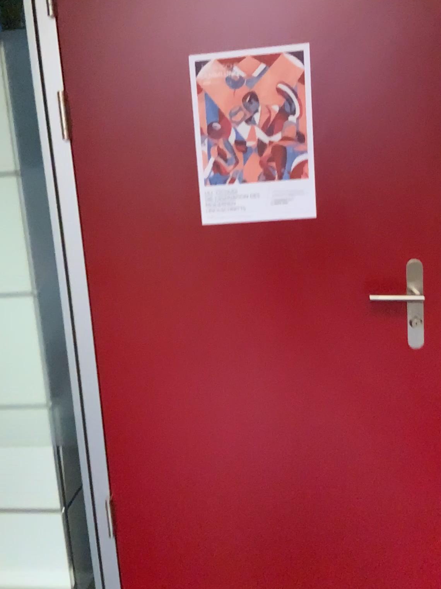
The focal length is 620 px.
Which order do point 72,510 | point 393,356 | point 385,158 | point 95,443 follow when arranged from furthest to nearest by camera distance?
point 72,510 > point 95,443 > point 393,356 > point 385,158

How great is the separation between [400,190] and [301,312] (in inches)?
15.7

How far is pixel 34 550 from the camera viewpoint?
6.76 feet

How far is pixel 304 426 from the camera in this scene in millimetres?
1705

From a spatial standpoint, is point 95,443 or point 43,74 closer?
point 43,74

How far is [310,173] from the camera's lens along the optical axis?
155 cm

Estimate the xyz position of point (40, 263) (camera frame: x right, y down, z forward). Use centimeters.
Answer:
(-53, -9, 183)

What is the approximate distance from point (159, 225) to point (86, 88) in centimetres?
39

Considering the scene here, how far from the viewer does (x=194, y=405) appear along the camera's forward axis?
1.74m

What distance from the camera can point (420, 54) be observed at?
1.45 metres

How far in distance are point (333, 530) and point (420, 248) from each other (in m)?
0.82

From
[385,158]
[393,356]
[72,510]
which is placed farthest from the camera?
[72,510]

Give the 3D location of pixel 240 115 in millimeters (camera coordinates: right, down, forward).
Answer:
(50, -447, 1533)

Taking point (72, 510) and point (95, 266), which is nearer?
point (95, 266)

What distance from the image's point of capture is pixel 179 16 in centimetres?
150

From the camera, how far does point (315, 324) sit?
1638 millimetres

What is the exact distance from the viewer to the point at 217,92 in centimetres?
153

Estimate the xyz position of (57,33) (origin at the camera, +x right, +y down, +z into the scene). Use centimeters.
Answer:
(-41, -66, 155)

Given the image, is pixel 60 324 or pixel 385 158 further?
pixel 60 324

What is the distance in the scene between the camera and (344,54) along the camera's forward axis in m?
1.47

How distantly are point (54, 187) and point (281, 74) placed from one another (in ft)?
2.16

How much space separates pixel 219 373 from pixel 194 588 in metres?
0.67

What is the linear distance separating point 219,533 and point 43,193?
42.8 inches
